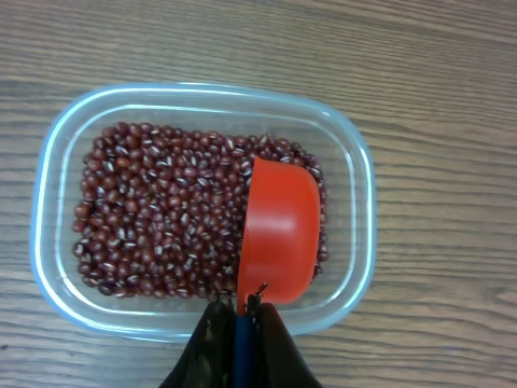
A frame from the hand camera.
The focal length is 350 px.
Q: pointing at the scoop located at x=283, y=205: required horizontal and vertical move
A: Right: 1.2 centimeters / up: 1.2 centimeters.
Q: Would the gripper still be short of the scoop after advancing 2.5 centimeters in the direction it points? Reply YES or NO.
A: YES.
